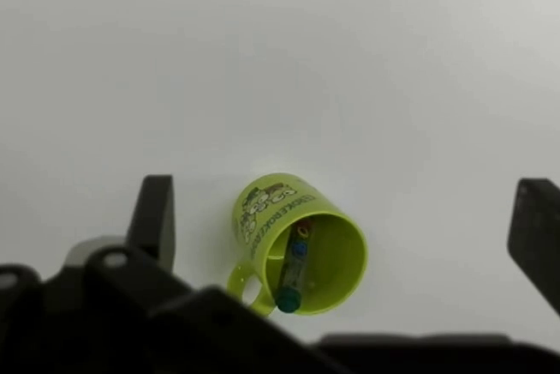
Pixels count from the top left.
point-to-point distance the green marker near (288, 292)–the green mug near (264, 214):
2.5 inches.
